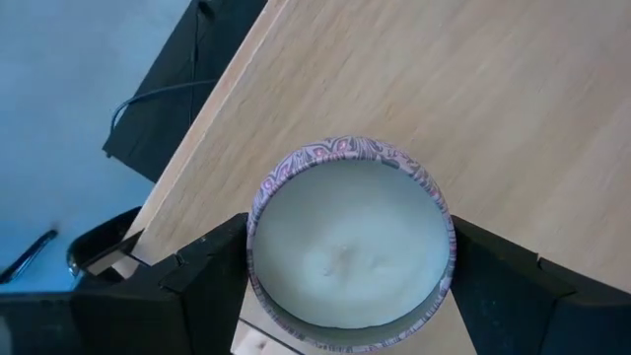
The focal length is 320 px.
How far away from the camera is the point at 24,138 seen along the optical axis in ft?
3.586

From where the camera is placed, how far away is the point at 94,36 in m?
1.056

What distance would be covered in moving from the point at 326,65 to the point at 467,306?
9.5 cm

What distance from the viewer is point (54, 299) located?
0.117 feet

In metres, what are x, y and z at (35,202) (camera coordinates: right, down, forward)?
(-0.991, 0.077, 1.111)

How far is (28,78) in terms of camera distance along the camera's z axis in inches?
42.28

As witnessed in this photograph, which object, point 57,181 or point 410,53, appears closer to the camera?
point 410,53

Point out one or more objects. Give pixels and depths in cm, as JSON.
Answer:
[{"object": "round patterned candle tin", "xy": [350, 250], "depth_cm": 9.3}]

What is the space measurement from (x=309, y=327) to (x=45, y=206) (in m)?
1.393

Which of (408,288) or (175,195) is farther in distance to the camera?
(175,195)

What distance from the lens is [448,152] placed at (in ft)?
0.429

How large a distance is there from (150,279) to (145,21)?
1250 mm

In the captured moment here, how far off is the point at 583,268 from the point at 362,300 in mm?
114

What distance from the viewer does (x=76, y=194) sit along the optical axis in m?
1.105

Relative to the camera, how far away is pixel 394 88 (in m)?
0.126

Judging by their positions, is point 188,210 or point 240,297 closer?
point 240,297

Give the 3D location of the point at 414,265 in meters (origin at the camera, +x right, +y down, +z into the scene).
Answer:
(0.028, 0.025, 0.092)

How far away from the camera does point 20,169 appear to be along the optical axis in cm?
110.3
